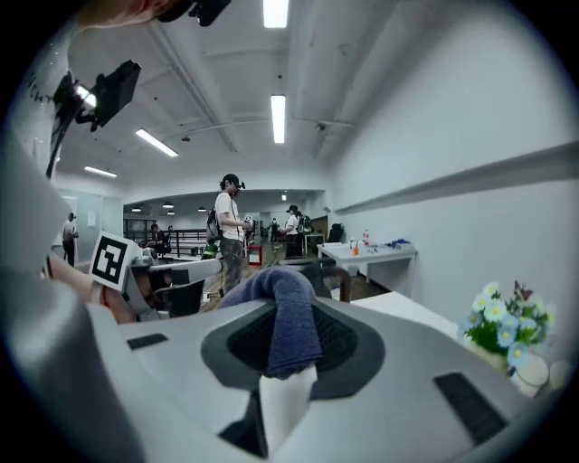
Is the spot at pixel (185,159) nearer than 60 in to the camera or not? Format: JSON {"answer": false}
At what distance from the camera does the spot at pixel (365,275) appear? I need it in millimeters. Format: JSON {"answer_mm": 2411}
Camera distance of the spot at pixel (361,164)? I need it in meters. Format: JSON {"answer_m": 2.226}
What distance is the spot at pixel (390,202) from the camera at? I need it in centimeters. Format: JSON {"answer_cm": 171.4}
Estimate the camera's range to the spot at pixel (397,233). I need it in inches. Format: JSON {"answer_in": 63.4}
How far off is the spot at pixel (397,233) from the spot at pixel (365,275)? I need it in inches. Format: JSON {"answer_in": 45.3}
